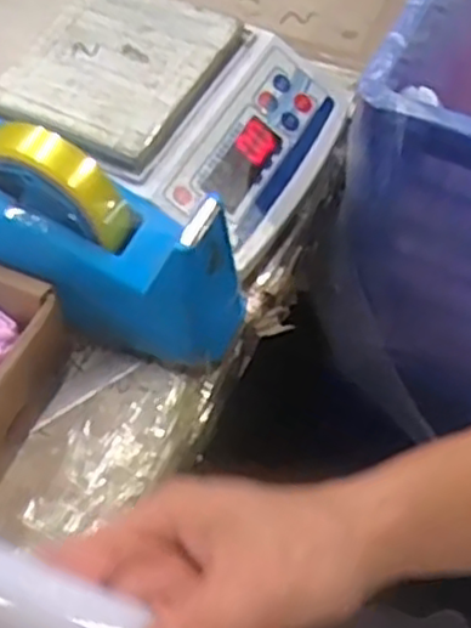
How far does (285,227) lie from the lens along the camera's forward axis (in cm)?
55.8

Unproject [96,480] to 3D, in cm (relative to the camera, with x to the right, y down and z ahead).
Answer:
(-7.9, 9.5, 46.5)

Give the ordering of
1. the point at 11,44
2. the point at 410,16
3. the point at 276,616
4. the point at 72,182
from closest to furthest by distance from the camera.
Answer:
the point at 276,616 < the point at 72,182 < the point at 410,16 < the point at 11,44

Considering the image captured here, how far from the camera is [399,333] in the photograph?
26.36 inches

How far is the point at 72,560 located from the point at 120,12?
419mm

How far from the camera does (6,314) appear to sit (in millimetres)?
483

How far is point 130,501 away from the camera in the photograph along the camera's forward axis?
460mm

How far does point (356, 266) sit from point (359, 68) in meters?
0.157

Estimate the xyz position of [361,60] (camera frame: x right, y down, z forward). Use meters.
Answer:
(0.098, -0.199, 0.661)

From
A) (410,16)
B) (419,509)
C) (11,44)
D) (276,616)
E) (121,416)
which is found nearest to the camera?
(276,616)

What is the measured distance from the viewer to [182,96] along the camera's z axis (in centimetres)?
53.0

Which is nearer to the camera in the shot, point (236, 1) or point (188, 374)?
point (188, 374)

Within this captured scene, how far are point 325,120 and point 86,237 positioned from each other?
223 millimetres

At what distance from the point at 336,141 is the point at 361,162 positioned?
6.9cm

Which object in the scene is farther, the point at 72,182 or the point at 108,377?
the point at 108,377

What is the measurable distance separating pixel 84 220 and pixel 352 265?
0.817 feet

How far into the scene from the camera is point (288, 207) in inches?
22.16

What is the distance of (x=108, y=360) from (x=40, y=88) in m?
0.187

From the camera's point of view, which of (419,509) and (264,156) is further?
(264,156)

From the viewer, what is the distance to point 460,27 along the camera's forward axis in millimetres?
577

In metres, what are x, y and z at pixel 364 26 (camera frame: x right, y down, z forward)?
(0.103, -0.232, 0.680)

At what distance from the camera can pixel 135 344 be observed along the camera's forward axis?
0.498m

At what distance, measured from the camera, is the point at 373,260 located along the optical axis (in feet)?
2.050
